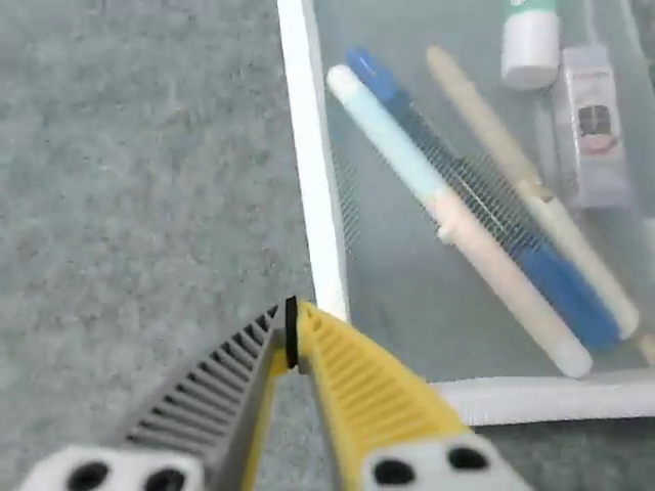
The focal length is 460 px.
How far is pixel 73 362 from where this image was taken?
0.185 metres

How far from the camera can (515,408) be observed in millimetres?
155

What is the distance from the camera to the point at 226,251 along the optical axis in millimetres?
187

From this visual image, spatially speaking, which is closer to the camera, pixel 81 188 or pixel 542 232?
pixel 542 232

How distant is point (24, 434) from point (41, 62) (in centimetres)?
15.7

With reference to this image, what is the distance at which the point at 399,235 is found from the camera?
0.595 ft

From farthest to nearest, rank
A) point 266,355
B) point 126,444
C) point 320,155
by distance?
point 320,155 → point 266,355 → point 126,444

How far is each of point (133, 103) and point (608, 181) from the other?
0.188 m

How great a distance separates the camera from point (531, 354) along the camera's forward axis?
0.171m

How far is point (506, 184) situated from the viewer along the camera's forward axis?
181 mm

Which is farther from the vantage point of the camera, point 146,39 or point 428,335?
point 146,39

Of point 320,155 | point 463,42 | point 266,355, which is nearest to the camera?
point 266,355

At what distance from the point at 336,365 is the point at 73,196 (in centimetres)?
14.9

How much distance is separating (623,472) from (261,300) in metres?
0.143

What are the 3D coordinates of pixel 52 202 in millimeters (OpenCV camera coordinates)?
(-111, -17, 197)

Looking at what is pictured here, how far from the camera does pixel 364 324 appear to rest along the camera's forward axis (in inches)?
6.99

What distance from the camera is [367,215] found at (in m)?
0.184

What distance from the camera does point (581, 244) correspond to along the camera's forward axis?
0.165 metres

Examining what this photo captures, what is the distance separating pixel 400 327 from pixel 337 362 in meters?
0.078

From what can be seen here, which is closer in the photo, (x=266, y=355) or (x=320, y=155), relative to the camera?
(x=266, y=355)

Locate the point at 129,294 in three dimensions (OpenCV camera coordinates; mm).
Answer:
(-75, 21, 188)

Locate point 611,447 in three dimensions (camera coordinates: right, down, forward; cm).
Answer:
(10.4, 7.2, 16.3)

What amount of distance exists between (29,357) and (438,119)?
19.0cm
